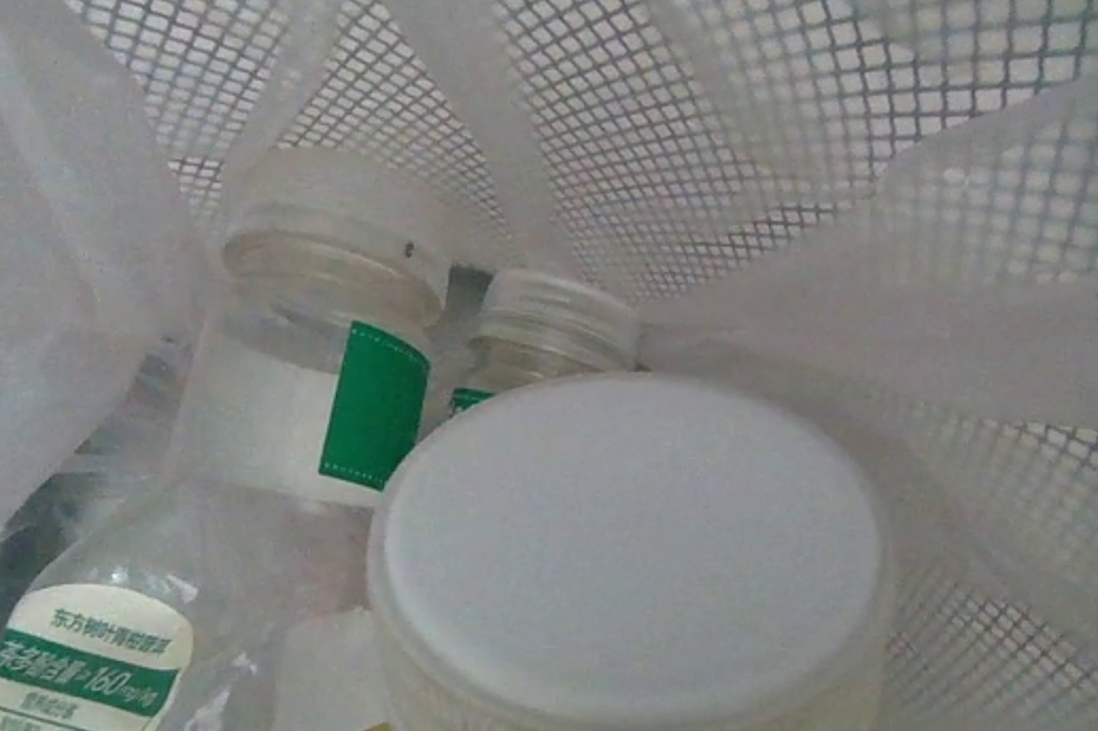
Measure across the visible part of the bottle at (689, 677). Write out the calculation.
Real size: about 3.4 cm
Edge pixels: (385, 677), (880, 677)
Apparent size = 880 - 385 = 495 px
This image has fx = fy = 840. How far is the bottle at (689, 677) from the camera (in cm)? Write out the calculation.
Distance = focal length * real size / apparent size = 840 * 3.4 / 495 = 5.8 cm
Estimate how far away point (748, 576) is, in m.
0.060
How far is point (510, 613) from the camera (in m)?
0.057
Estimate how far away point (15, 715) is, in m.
0.124
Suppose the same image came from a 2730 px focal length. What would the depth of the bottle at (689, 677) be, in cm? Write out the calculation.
Distance = focal length * real size / apparent size = 2730 * 3.4 / 495 = 18.8 cm
